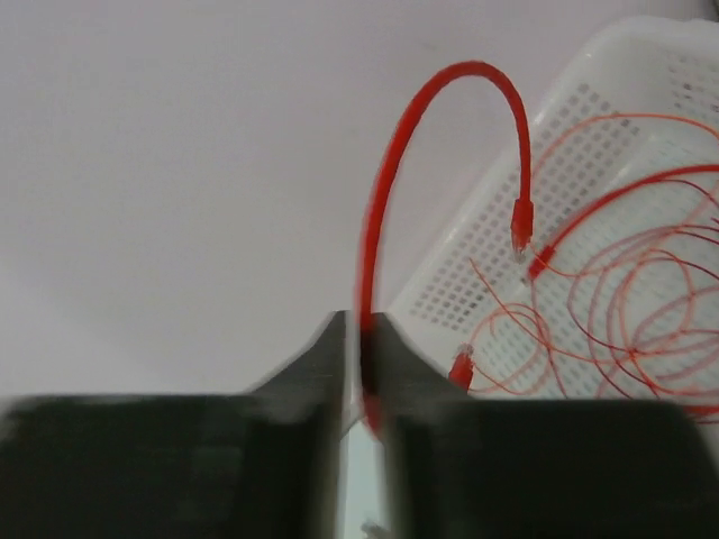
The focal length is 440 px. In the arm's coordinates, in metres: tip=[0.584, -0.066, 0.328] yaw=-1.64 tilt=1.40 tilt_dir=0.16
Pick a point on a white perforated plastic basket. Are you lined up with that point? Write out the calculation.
White perforated plastic basket: pixel (647, 64)
Spot straight below the gripper: (687, 391)
Gap right in the image ≈ 0.055 m (measured parallel to the ground, though from here the point appears left of the landing spot)
Gap up in the image ≈ 0.227 m
Image right, in the arm's axes = (cos(yaw), sin(yaw)) = (cos(-1.64), sin(-1.64)) = (-0.069, -0.998)
Image up, in the arm's axes = (-sin(yaw), cos(yaw)) = (0.998, -0.069)
Move = gap right · image right + gap up · image up = 0.055 · (-0.069, -0.998) + 0.227 · (0.998, -0.069) = (0.223, -0.071) m
New position = tip + move = (0.584, -0.066) + (0.223, -0.071) = (0.807, -0.137) m
Distance to move = √(0.223² + (-0.071)²) = 0.234 m
Lined up (within 0.02 m)? 0.234 ≥ 0.02, so no
